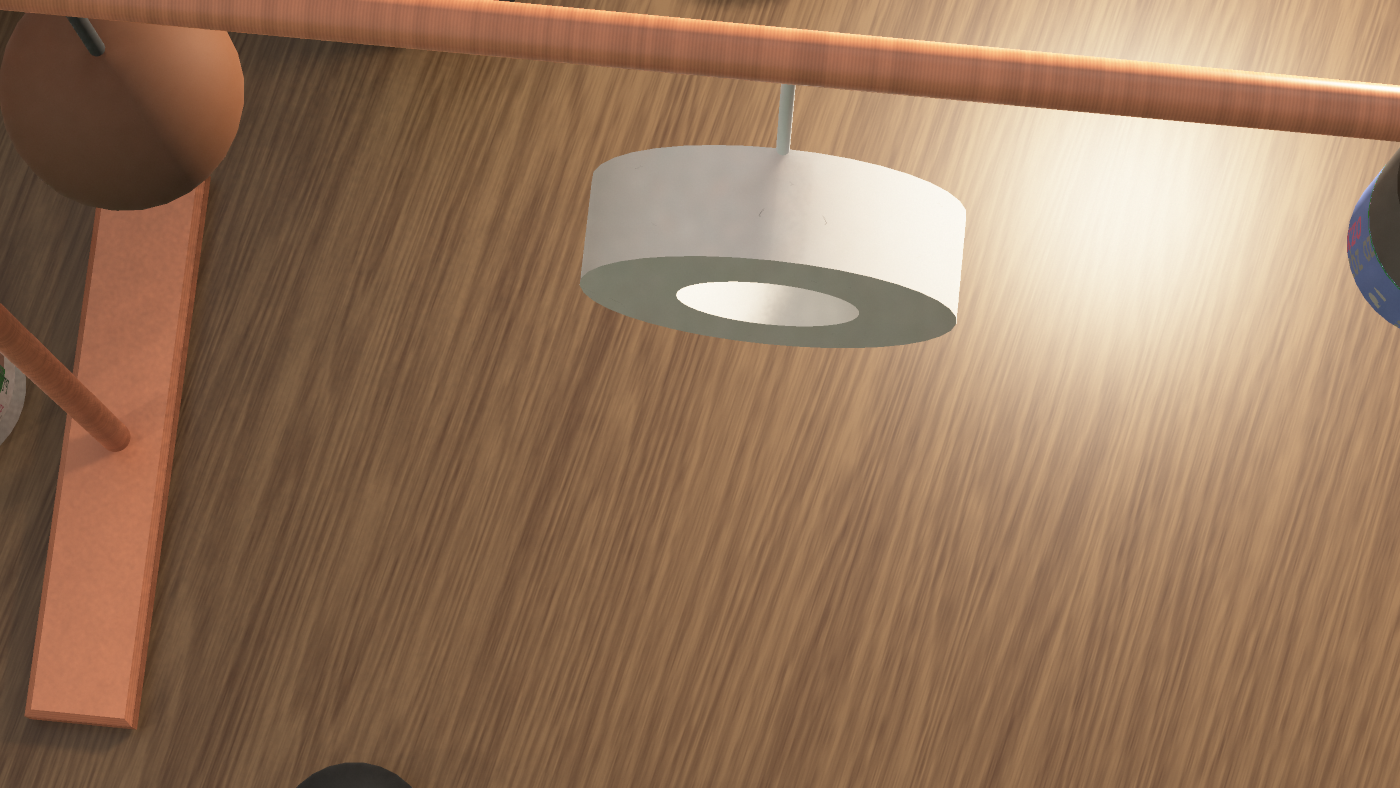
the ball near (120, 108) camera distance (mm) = 495
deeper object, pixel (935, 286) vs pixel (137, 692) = pixel (137, 692)
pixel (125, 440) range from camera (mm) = 868
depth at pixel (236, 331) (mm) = 891
